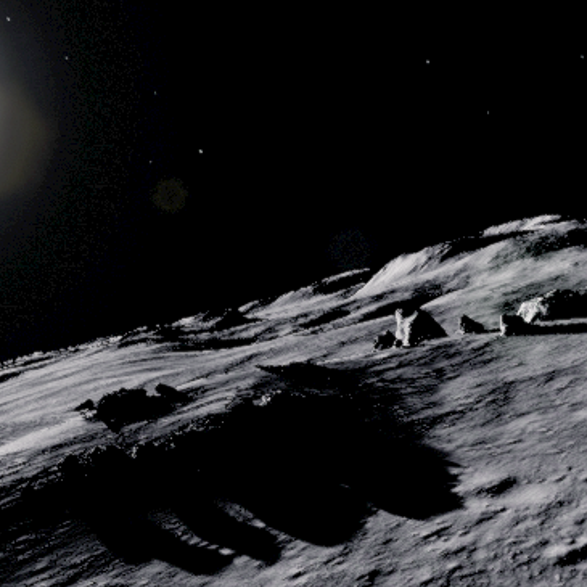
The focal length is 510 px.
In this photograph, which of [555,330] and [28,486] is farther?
[555,330]

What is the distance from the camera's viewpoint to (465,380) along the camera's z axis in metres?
26.0

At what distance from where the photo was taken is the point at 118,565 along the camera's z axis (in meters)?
15.0

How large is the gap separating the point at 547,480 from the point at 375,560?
5.35 metres

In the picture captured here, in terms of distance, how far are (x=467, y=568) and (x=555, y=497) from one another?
3589 millimetres

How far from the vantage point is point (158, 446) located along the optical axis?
2086 centimetres

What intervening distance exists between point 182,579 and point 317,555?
11.1 ft

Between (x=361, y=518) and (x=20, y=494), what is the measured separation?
45.3 ft

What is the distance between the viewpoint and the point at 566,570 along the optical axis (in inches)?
436

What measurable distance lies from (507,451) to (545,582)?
687cm

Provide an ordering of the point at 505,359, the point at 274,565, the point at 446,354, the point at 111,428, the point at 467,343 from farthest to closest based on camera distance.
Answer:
the point at 467,343, the point at 446,354, the point at 505,359, the point at 111,428, the point at 274,565

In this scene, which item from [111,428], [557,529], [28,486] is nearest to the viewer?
[557,529]

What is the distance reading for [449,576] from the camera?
458 inches

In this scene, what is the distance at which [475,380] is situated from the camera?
84.3 feet

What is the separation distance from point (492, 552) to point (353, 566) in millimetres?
2994

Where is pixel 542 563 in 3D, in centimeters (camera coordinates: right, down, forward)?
(474, 511, 1143)

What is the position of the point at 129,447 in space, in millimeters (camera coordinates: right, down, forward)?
(-7143, 6398, 22567)

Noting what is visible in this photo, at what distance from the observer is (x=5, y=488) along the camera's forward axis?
70.5 ft

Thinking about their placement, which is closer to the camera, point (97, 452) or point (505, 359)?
point (97, 452)

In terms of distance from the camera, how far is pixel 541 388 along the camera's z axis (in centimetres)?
2268

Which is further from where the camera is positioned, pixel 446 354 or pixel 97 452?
pixel 446 354

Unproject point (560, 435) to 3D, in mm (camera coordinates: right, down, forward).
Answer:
(8162, 4196, 17739)

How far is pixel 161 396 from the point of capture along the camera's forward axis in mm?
29971
